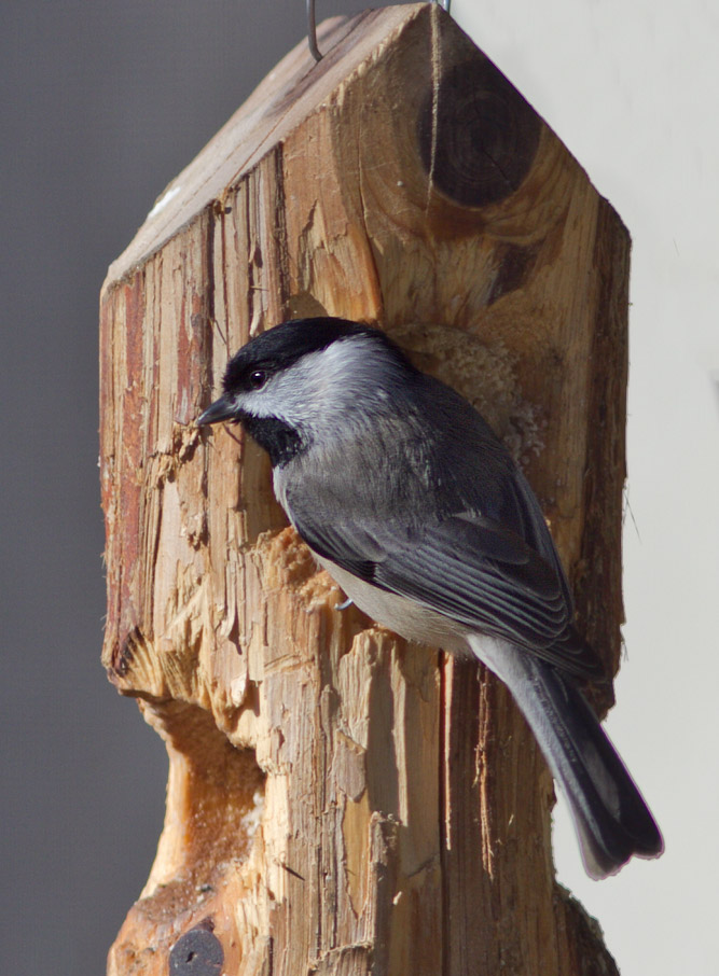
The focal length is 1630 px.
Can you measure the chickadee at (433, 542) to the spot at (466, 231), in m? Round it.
Approx. 0.06 meters
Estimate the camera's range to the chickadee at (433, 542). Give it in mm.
Approx. 295 millimeters
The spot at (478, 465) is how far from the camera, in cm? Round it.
Approx. 30 centimeters
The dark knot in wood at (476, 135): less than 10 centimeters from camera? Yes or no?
No
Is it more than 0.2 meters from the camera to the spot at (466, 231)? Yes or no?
Yes
